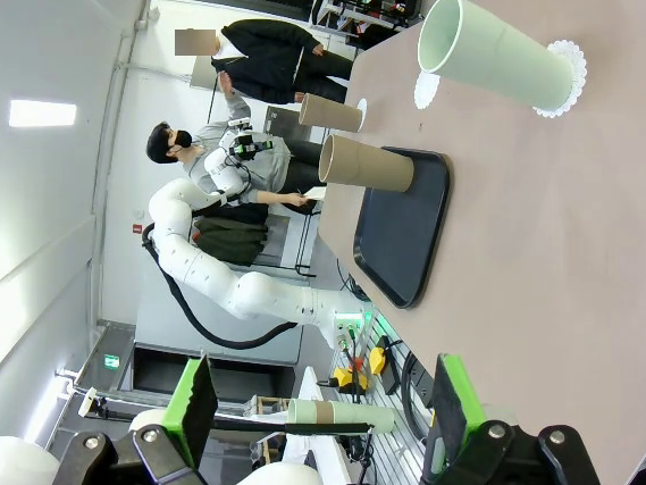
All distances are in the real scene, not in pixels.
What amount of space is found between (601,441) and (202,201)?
1.309m

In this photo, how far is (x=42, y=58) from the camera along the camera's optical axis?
223.6 centimetres

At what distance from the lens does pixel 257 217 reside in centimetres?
447.1

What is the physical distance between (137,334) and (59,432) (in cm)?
171.3

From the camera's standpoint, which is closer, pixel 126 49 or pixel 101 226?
pixel 126 49

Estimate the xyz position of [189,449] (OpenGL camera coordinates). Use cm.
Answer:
(-3.9, -6.1, -10.6)

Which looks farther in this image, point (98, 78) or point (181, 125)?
point (181, 125)

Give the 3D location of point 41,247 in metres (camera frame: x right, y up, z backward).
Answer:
(-2.270, -0.026, -2.787)

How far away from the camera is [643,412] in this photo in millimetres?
239

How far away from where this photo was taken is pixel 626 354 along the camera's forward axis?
0.892ft

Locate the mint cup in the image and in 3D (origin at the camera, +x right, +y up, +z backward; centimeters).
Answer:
(498, 53), at (16.4, 17.6, -33.3)

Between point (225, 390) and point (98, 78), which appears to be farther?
point (225, 390)

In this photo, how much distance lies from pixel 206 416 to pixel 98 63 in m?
4.155

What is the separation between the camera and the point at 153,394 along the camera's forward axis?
467.7 cm

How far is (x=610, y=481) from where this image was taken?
0.246 m

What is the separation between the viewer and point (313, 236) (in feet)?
16.165

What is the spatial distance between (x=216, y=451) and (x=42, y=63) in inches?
162.20

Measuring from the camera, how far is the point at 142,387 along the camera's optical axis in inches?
192.17
